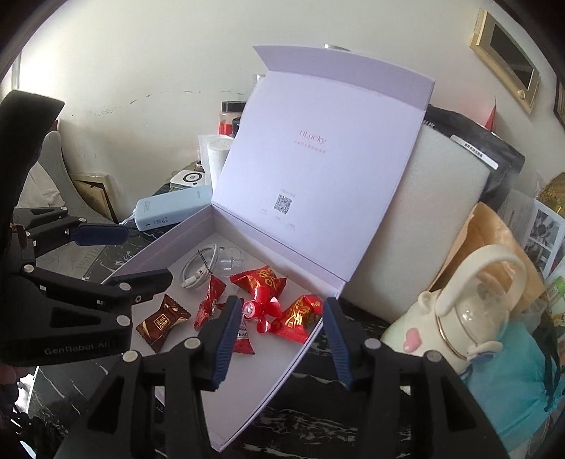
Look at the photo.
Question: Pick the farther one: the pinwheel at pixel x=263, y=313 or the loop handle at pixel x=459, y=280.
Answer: Looks like the pinwheel.

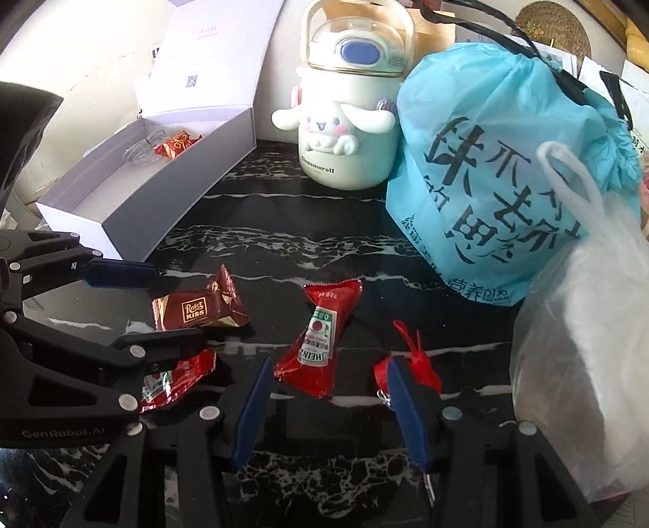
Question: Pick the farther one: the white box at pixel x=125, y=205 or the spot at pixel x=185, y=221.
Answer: Looks like the spot at pixel x=185, y=221.

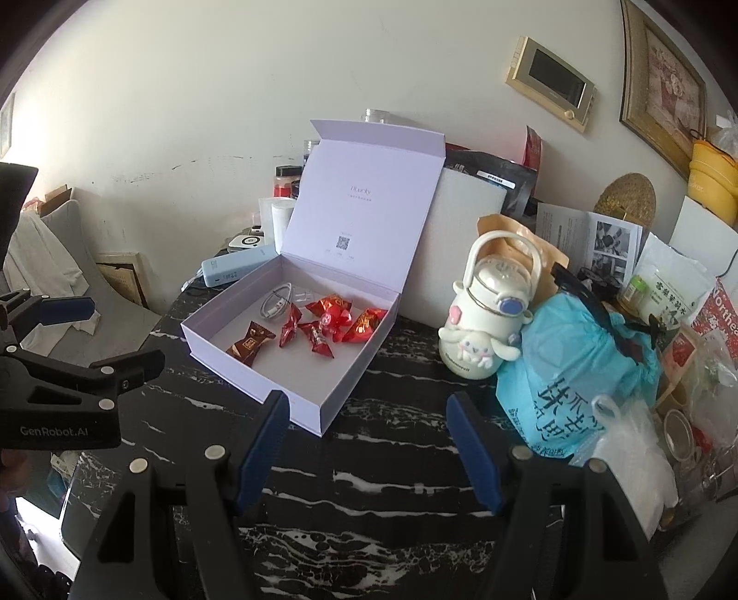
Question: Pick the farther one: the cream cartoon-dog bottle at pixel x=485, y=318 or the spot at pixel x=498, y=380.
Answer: Looks like the spot at pixel x=498, y=380.

